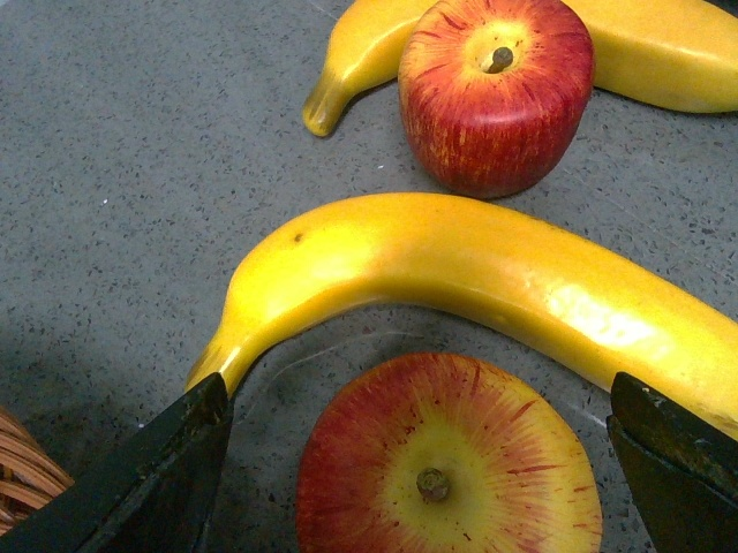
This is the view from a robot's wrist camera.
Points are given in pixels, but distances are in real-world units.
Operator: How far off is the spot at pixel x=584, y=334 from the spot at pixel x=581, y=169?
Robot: approx. 9.3 cm
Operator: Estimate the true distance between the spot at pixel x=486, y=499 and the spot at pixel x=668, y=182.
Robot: approx. 16.3 cm
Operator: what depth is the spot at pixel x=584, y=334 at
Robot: approx. 13.6 cm
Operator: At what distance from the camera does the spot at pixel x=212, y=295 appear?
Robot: approx. 19.5 cm
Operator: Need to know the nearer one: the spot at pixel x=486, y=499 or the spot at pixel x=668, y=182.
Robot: the spot at pixel x=486, y=499
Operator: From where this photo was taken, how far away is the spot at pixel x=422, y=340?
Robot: approx. 17.7 cm
